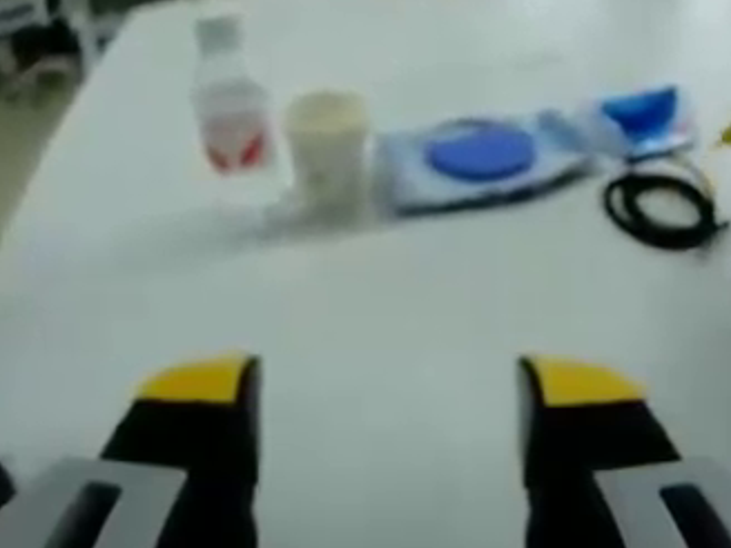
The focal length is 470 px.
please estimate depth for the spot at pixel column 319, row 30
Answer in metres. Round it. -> about 0.70 metres
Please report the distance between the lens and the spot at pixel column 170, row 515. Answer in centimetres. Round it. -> about 6 centimetres
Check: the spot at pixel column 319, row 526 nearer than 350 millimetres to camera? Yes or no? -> yes
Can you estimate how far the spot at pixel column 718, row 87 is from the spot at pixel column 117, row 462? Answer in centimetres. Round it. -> about 81 centimetres
